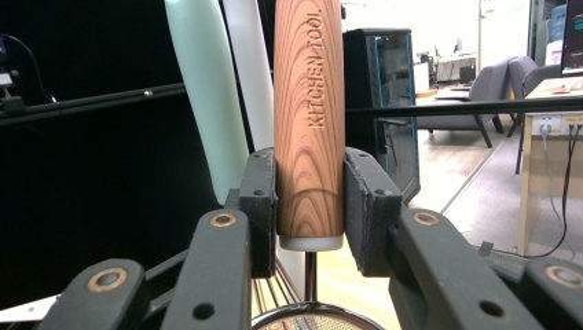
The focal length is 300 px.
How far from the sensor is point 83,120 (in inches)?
38.73

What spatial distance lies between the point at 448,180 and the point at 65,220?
242.4cm

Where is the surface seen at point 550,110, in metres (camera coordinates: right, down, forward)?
(0.768, -0.160, 0.876)

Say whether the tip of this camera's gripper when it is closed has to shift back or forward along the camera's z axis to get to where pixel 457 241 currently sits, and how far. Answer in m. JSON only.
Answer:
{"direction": "back", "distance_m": 0.048}

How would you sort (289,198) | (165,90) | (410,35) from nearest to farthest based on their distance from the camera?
(289,198)
(165,90)
(410,35)

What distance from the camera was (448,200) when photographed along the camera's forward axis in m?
2.075

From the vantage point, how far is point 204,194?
52.36 inches

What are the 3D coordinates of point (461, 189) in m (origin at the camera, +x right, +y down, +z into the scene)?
(1.253, 0.178, 2.184)

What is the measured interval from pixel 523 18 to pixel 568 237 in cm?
330.7

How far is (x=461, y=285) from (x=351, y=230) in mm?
40

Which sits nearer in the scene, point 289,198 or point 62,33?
point 289,198

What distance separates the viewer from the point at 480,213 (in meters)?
1.831

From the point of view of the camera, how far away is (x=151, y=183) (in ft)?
3.818

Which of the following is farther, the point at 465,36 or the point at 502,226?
the point at 465,36

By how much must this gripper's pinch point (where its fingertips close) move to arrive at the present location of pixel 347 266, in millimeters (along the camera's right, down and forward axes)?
(94, 178, 431)

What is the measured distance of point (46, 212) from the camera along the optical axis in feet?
3.115

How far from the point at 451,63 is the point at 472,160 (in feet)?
7.244

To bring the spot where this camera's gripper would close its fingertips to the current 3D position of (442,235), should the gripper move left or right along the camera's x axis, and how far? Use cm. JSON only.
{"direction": "right", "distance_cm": 2.5}

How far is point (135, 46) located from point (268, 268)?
1.193 m

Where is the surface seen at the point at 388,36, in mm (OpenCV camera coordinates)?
(533, -701, 1623)

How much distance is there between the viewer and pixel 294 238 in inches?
3.73

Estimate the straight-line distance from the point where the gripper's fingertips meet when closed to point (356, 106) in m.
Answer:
1.448

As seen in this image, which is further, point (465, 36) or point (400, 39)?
point (465, 36)

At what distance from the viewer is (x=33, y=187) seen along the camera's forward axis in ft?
3.024

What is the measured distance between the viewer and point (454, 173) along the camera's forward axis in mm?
2460

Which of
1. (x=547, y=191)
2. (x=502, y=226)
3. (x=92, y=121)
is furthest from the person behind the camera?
(x=502, y=226)

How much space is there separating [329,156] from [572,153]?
153.0 cm
